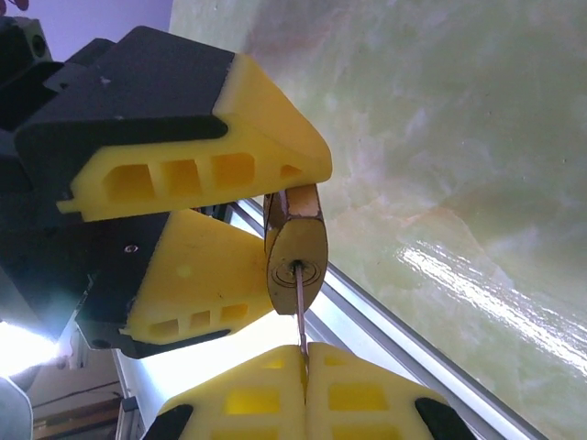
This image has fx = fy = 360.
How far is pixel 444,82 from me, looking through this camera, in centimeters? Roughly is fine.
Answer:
20 centimeters
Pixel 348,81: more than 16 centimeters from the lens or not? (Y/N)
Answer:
Y
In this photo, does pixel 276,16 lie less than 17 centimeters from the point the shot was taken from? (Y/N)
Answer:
N
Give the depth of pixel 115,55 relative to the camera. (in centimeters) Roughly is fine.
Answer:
9 centimeters
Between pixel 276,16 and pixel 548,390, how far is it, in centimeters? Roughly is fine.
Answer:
34 centimeters
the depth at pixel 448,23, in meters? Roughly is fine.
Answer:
0.19 meters
